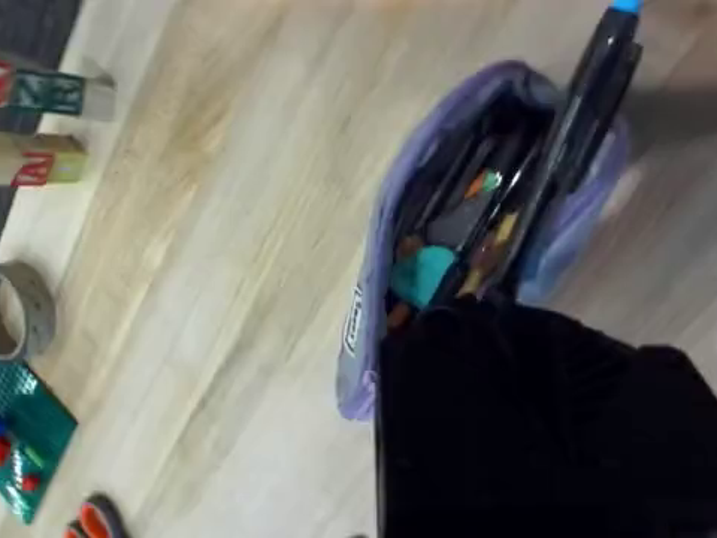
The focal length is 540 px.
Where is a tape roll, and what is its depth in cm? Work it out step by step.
Position in the image: (15, 277)
Edges: (3, 265), (19, 359)
Apparent size = sqrt((19 - 3)**2 + (359 - 265)**2) = 95 px
Physical size ~ 8.8 cm
Distance = focal length * physical size / apparent size = 540 * 8.8 / 95 = 50.0 cm
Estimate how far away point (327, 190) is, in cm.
37.6
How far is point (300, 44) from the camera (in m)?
0.371
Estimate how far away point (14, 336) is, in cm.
54.4
